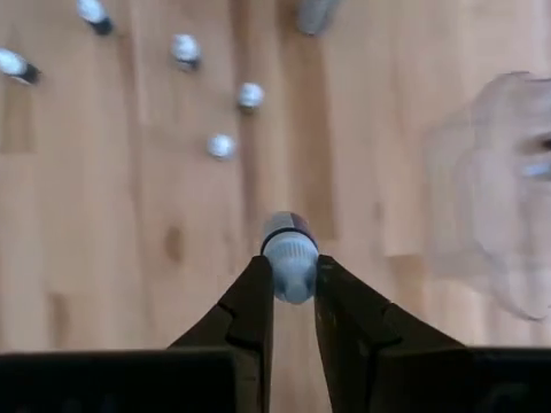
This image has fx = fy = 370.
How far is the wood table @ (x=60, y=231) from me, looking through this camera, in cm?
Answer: 32.2
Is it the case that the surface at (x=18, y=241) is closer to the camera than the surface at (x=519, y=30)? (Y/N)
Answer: Y.
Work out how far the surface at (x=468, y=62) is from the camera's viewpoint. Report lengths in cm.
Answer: 36.3
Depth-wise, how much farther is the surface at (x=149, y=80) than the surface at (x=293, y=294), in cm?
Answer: 23.0
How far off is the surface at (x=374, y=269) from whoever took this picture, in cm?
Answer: 35.0
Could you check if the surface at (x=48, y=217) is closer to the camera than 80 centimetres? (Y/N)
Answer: Y.
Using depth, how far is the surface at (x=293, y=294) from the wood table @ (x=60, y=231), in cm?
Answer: 29.5
